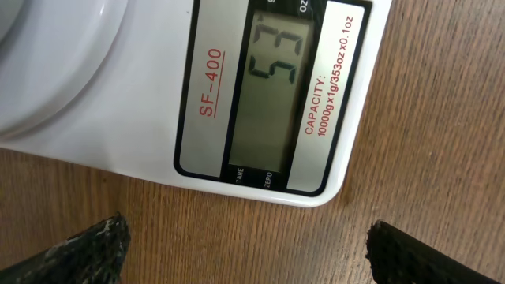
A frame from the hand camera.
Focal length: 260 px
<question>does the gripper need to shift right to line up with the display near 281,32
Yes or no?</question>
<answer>yes</answer>
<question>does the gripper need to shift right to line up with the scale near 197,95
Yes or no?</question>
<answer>no</answer>
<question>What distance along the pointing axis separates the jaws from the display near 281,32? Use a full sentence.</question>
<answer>Along the tool axis, the display near 281,32 sits beyond the tool tip by 2.0 centimeters.</answer>
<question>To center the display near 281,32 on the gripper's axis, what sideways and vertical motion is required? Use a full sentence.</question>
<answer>To center the display near 281,32 on the tool axis, the gripper moves 1.0 centimeters to the right and 6.8 centimeters up.</answer>
